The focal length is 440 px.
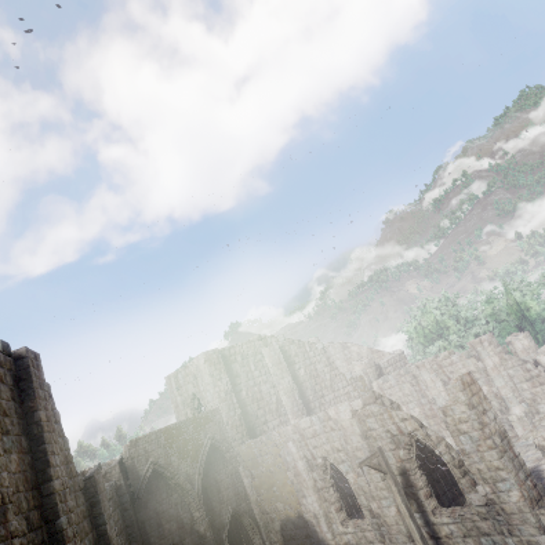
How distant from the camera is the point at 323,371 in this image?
3518 cm

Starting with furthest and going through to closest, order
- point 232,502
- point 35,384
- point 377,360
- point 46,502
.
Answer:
point 377,360
point 232,502
point 35,384
point 46,502

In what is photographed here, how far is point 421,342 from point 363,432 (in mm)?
29005

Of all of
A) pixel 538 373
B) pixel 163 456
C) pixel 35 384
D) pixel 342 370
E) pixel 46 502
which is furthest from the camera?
pixel 342 370

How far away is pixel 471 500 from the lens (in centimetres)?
1765

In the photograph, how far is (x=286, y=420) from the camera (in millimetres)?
31112

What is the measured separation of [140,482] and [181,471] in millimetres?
2553

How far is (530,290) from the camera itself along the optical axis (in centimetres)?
3777

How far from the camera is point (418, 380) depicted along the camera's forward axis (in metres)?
34.8

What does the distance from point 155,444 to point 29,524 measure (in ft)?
43.4

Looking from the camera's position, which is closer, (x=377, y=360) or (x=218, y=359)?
(x=218, y=359)

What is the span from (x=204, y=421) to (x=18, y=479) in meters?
16.1

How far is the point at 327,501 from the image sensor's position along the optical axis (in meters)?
23.0

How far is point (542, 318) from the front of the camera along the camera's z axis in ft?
123

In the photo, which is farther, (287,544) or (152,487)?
(287,544)

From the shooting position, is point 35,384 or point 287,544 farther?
point 287,544

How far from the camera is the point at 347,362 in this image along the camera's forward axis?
45.8 m

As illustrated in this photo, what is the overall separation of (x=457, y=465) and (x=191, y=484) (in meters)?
13.8

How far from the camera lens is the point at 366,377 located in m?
37.4

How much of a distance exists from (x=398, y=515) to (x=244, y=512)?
33.5 ft

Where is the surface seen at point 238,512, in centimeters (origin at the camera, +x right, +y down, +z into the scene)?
(-209, 1325, 2612)

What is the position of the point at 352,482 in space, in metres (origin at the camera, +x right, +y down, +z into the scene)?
(3.53, 9.48, 21.72)

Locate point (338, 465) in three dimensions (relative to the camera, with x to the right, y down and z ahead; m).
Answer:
(2.98, 8.97, 22.20)
